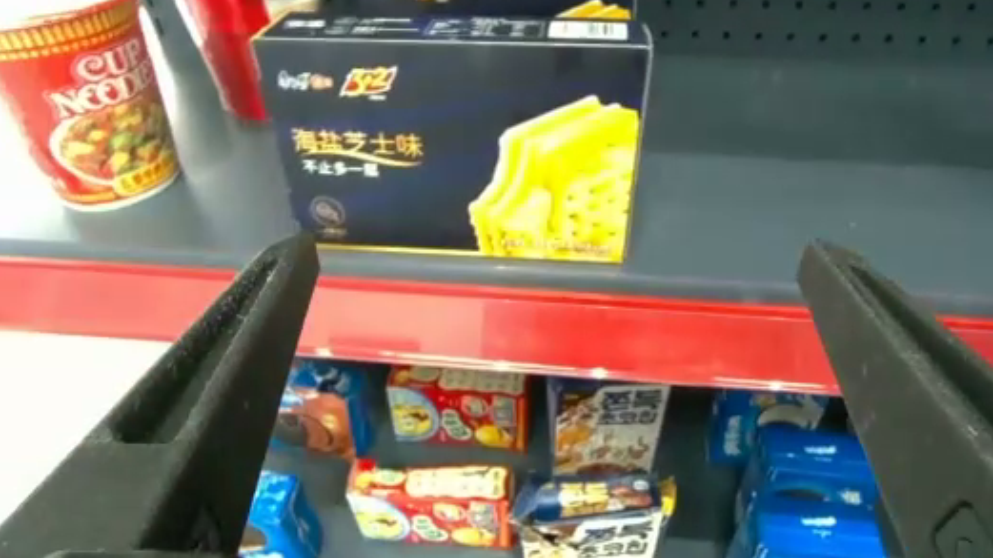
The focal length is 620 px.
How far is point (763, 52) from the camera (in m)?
0.53
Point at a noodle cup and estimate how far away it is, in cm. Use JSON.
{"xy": [69, 94], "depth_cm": 31.8}
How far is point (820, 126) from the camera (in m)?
0.43
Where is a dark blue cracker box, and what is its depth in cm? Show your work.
Location: (462, 141)
Edges: (274, 132), (636, 142)
Size in pixels = sqrt((636 - 274)^2 + (142 - 132)^2) = 362 px
Physical size ≈ 17.4 cm
Distance = focal length * physical size / size in pixels = 620 * 17.4 / 362 = 29.8 cm
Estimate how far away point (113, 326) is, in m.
0.35
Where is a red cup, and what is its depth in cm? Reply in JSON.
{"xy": [233, 0], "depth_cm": 39.4}
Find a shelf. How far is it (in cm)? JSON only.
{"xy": [910, 170], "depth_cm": 38.2}
